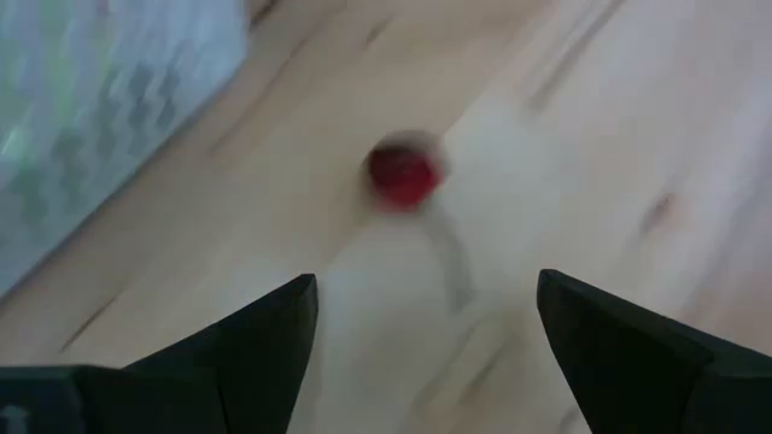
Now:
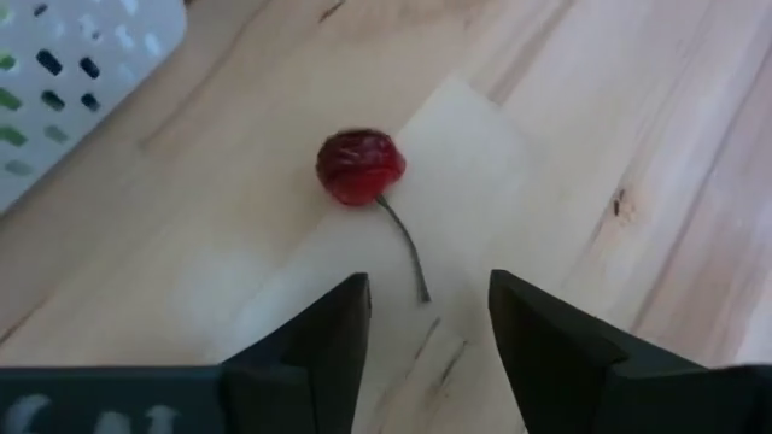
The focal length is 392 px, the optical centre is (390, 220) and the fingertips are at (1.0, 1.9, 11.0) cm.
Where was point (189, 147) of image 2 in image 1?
[247, 158]
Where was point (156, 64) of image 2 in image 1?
[215, 85]
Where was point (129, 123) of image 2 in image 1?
[195, 137]
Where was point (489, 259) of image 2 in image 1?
[530, 261]
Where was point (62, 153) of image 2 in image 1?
[137, 165]
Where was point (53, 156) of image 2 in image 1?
[130, 167]
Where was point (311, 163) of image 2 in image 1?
[356, 171]
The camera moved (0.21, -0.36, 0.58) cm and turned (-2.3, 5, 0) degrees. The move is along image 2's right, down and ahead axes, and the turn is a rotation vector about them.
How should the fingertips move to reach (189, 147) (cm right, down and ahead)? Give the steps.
Match in image 1: (247, 158)
Lens distortion: small
Without the rotation = (247, 158) rotated by (2.3, -5, 0) degrees = (206, 139)
Shift in x = 206 - 189 = 17 px
Pixels from centre = 206 - 390 = -184 px
Depth = (focal length × move right - pixels from centre × move ahead) / shift = (392 × 0.21 - (-184) × 0.58) / 17 = (82.32 - (-106.72)) / 17 = 189.04 / 17 = 11.1 cm
Right of the camera = (x - centre x) × depth / focal length = (189 - 390) × 11.1 / 392 = -5.7 cm
Down from the camera = (y - centre y) × depth / focal length = (147 - 220) × 11.1 / 392 = -2.1 cm
Offset = (right, down, depth) - fingertips = (-5.7, -2.1, 11.1) - (1.0, 1.9, 11.0) = (-6.7, -4.0, 0.1) cm
Is that point where the fingertips would close? no
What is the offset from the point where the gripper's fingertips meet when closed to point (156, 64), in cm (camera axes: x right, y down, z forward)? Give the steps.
Match in image 1: (215, 85)
Lens distortion: small, but the shift is too small to rely on once the turn is undone
Depth by eye ≈ 11.2 cm
Right of the camera = (x - centre x) × depth / focal length = (156 - 390) × 11.2 / 392 = -6.7 cm
Down from the camera = (y - centre y) × depth / focal length = (64 - 220) × 11.2 / 392 = -4.5 cm
Offset = (right, down, depth) - fingertips = (-6.7, -4.5, 11.2) - (1.0, 1.9, 11.0) = (-7.7, -6.4, 0.2) cm
Is that point where the fingertips would close? no
